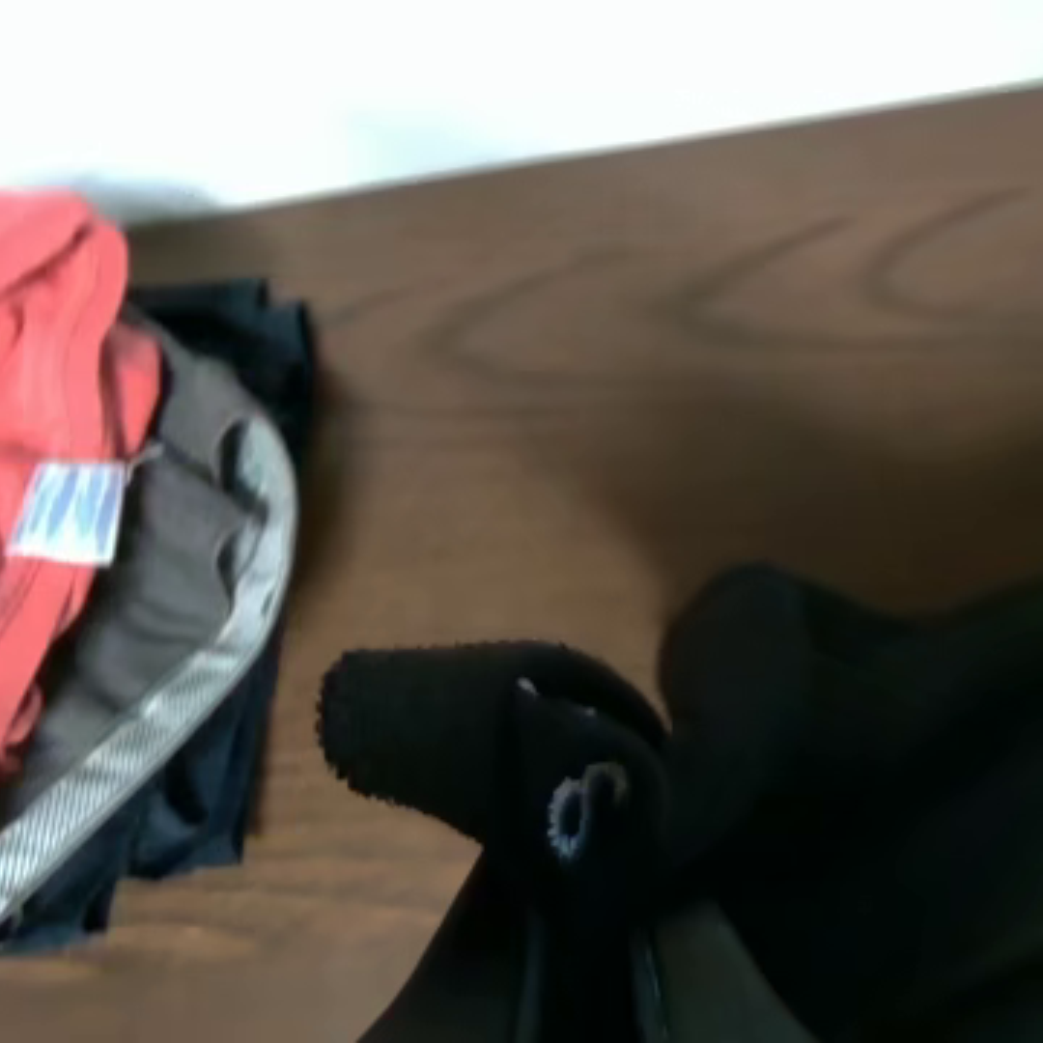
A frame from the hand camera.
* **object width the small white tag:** 0.03 meters
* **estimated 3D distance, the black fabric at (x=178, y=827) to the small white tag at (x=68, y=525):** 0.11 meters
